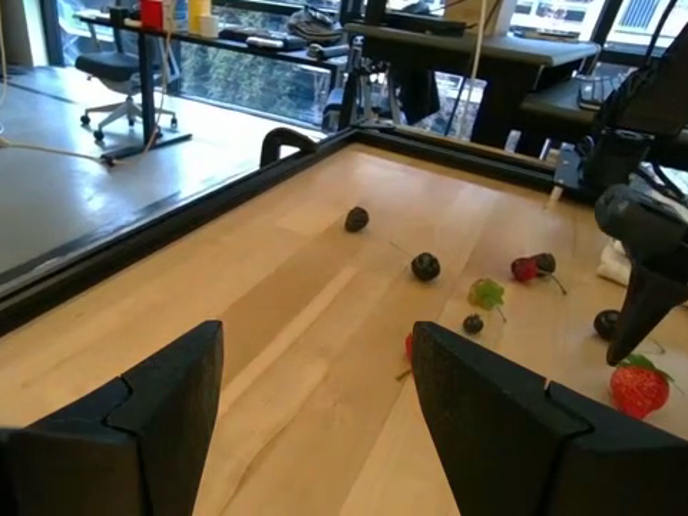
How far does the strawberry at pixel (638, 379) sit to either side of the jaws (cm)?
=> Right 22.4 cm
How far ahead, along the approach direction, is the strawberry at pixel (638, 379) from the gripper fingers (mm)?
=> ~159 mm
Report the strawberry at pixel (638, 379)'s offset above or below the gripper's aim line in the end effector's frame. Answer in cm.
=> Down 11.7 cm
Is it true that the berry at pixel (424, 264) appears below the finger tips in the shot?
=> No
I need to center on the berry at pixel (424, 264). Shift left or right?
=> Right
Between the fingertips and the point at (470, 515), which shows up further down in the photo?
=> The point at (470, 515)
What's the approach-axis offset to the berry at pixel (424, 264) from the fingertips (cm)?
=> ~29.0 cm
